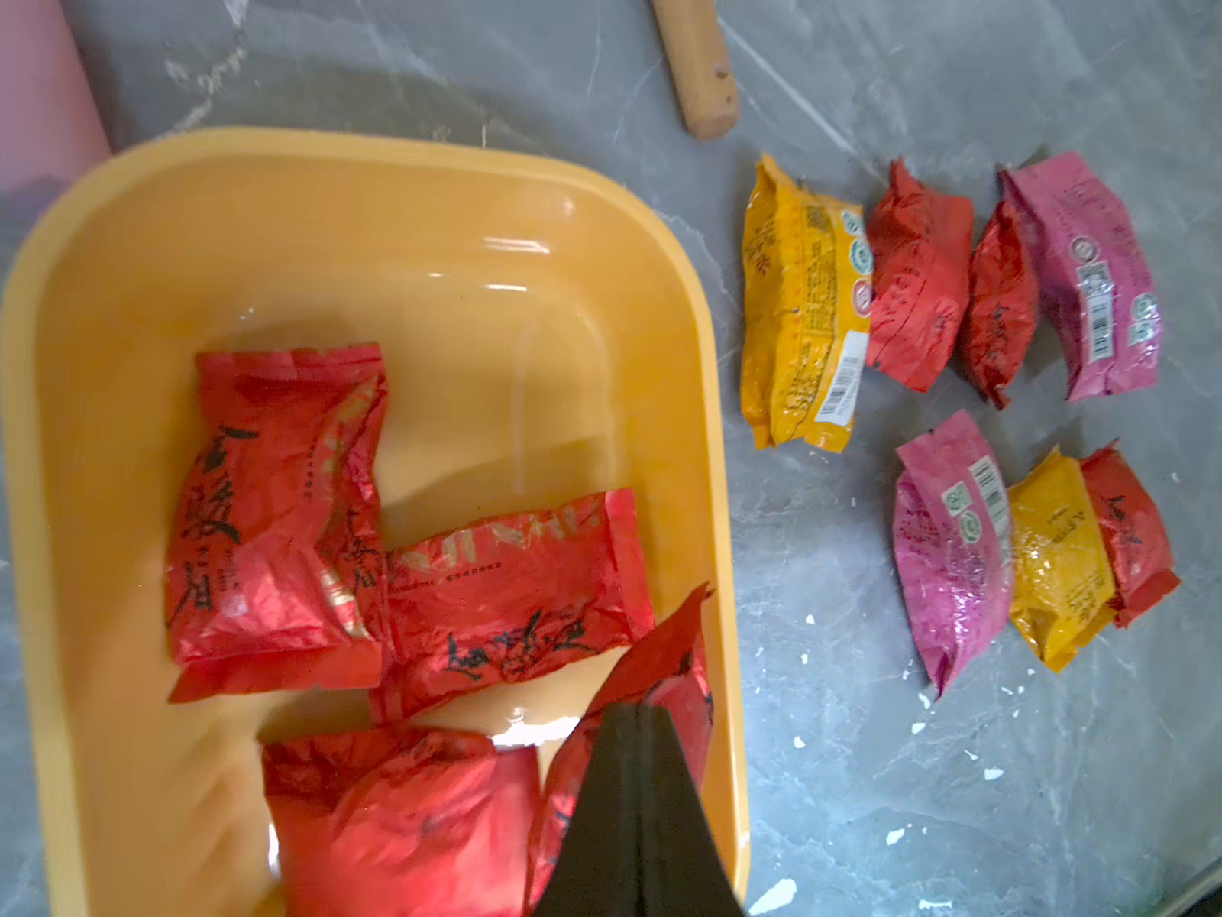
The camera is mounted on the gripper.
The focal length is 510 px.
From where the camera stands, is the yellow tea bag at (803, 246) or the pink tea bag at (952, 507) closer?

the yellow tea bag

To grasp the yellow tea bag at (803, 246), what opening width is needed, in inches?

2.1 inches

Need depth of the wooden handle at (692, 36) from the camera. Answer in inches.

8.3 inches

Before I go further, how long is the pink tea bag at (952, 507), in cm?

10.6 centimeters

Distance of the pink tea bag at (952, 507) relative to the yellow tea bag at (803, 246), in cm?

13.5 centimeters

